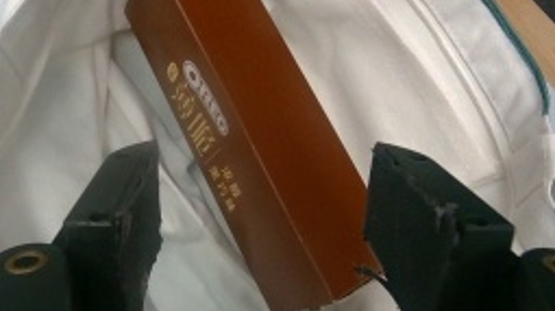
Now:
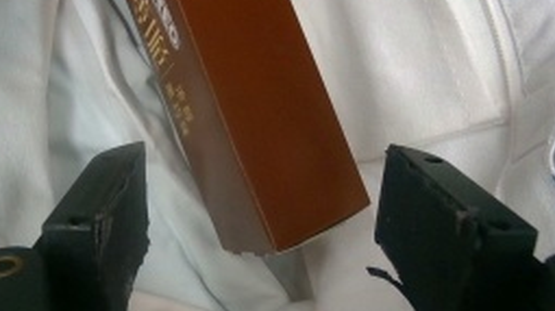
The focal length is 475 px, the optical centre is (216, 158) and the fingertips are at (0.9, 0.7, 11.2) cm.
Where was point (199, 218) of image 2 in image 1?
[246, 289]
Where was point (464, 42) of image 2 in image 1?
[455, 114]
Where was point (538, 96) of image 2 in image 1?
[525, 151]
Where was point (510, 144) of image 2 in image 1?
[510, 193]
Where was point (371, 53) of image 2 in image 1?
[377, 131]
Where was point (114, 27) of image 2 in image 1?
[153, 124]
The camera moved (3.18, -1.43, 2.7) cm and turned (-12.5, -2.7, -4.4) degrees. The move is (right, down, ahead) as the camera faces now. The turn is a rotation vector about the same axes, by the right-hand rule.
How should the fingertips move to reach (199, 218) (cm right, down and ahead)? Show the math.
Match in image 1: (246, 289)
Lens distortion: small
Corrected for the turn = (246, 289) rotated by (12.5, 2.7, 4.4) degrees = (261, 185)
Shift in x = 261 - 199 = 62 px
Pixels from centre = 261 - 216 = 45 px
Depth = (focal length * move right - pixels from centre * move ahead) / shift = (475 * 3.18 - 45 * 2.7) / 62 = (1510.5 - 121.5) / 62 = 1389 / 62 = 22.4 cm
Right of the camera = (x - centre x) * depth / focal length = (199 - 216) * 22.4 / 475 = -0.8 cm
Down from the camera = (y - centre y) * depth / focal length = (218 - 158) * 22.4 / 475 = 2.8 cm
Offset = (right, down, depth) - fingertips = (-0.8, 2.8, 22.4) - (0.9, 0.7, 11.2) = (-1.7, 2.1, 11.2) cm
Between the fingers? no
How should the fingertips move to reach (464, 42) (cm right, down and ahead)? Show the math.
Match in image 1: (455, 114)
Lens distortion: small
Corrected for the turn = (455, 114) rotated by (12.5, 2.7, 4.4) degrees = (502, 24)
Shift in x = 502 - 464 = 38 px
Pixels from centre = 502 - 216 = 286 px
Depth = (focal length * move right - pixels from centre * move ahead) / shift = (475 * 3.18 - 286 * 2.7) / 38 = (1510.5 - 772.2) / 38 = 738.3 / 38 = 19.4 cm
Right of the camera = (x - centre x) * depth / focal length = (464 - 216) * 19.4 / 475 = 10.1 cm
Down from the camera = (y - centre y) * depth / focal length = (42 - 158) * 19.4 / 475 = -4.7 cm
Offset = (right, down, depth) - fingertips = (10.1, -4.7, 19.4) - (0.9, 0.7, 11.2) = (9.2, -5.4, 8.2) cm
Between the fingers? no
